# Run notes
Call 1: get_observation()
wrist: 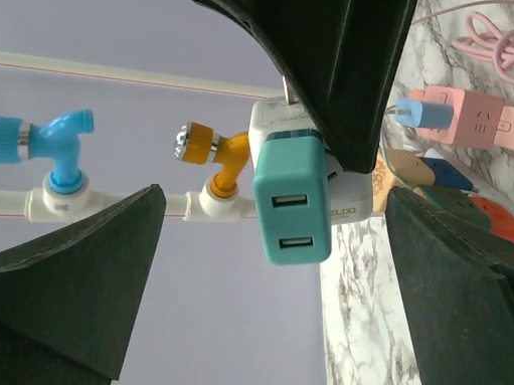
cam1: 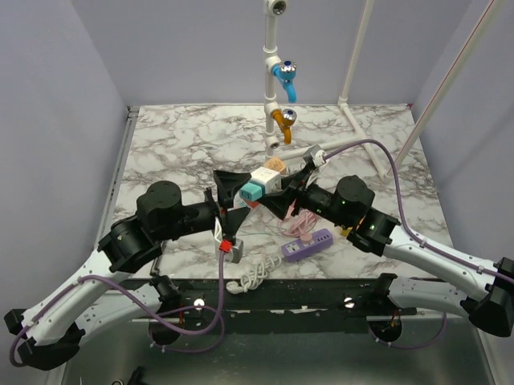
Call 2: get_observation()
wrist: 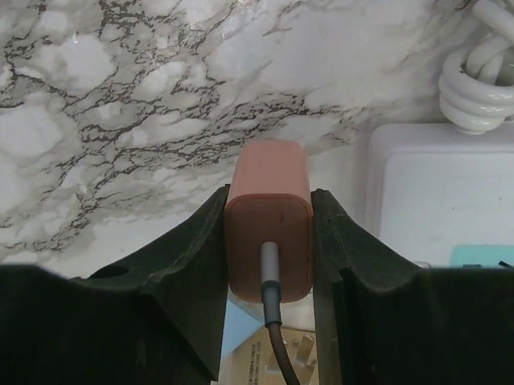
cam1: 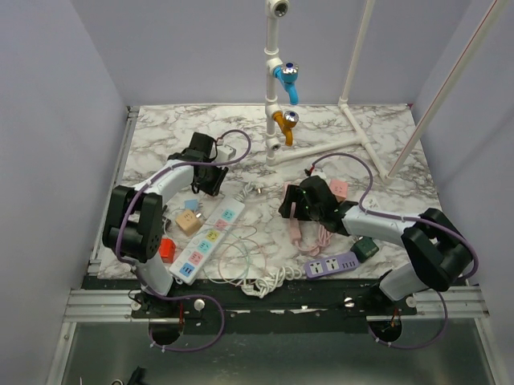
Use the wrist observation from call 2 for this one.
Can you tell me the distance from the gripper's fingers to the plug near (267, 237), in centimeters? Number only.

3.2

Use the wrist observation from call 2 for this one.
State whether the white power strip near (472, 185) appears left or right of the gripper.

right

